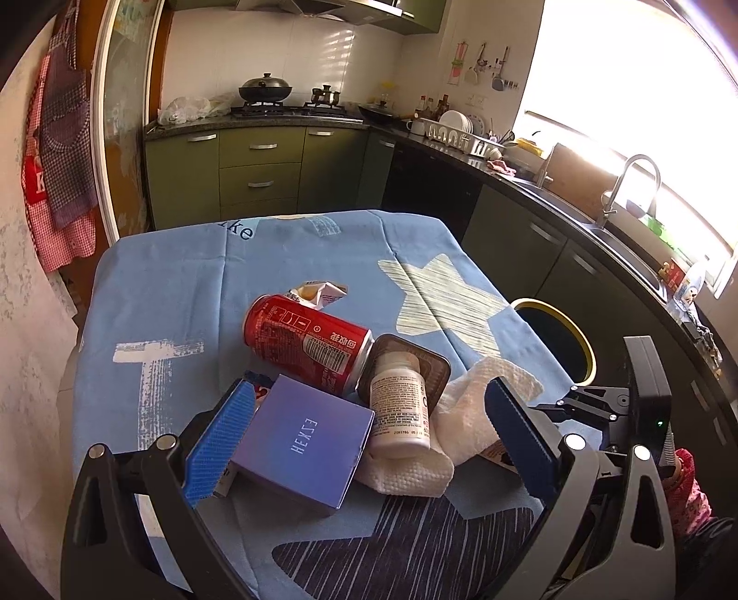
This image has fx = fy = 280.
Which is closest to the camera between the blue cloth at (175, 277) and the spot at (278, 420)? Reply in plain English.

In this photo, of the blue cloth at (175, 277) and the spot at (278, 420), the one closer to the camera is the spot at (278, 420).

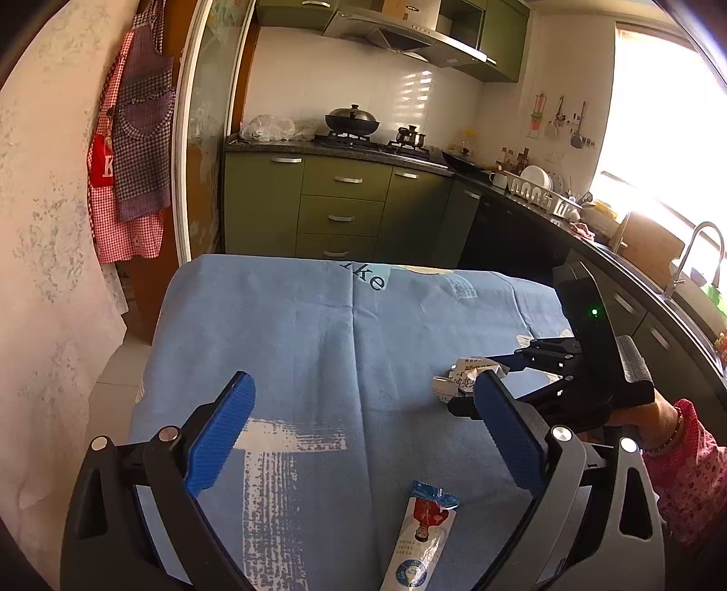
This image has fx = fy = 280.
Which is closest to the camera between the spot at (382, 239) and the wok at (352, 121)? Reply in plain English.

In this photo, of the spot at (382, 239) and the wok at (352, 121), the one closer to the camera is the wok at (352, 121).

